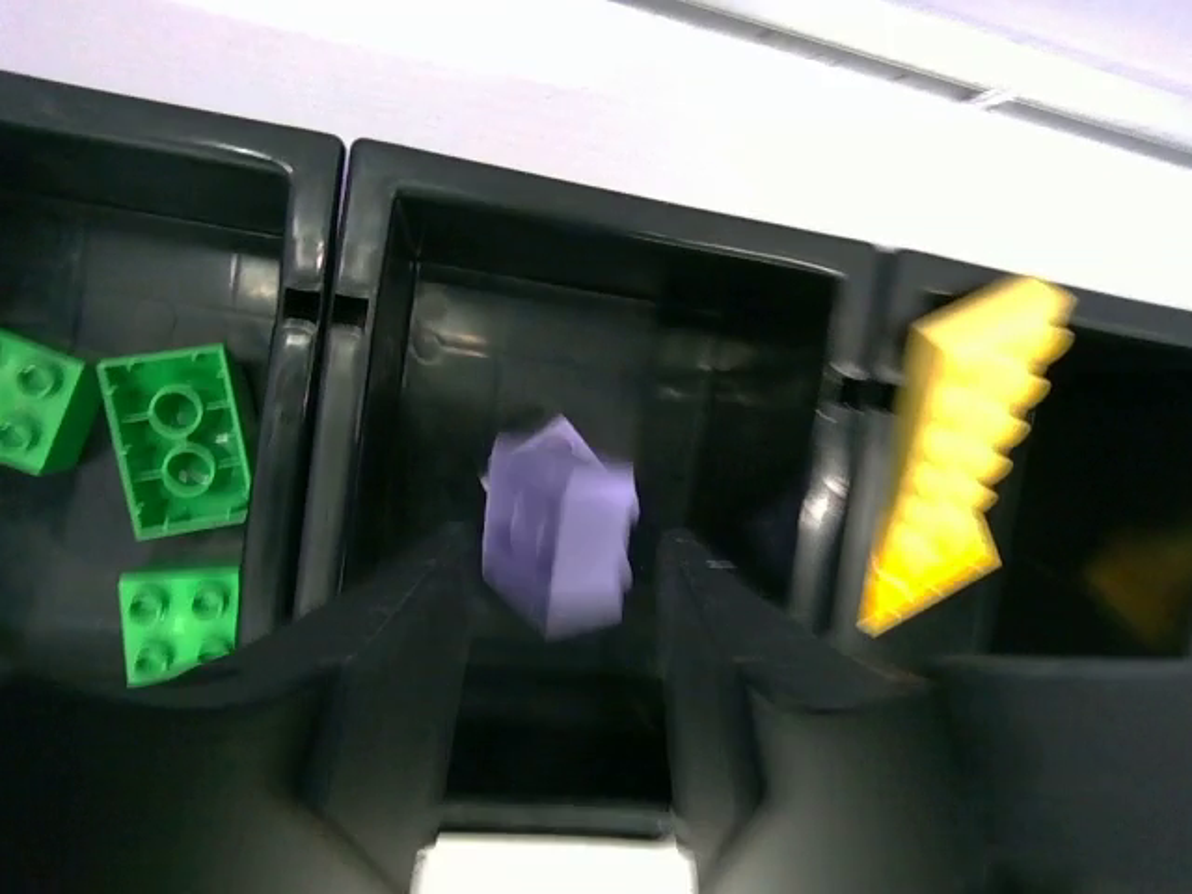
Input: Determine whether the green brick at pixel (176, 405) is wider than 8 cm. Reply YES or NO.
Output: NO
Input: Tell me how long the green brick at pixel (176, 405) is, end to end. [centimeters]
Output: ~4.9 cm
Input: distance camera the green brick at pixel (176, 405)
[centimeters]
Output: ~19.6 cm
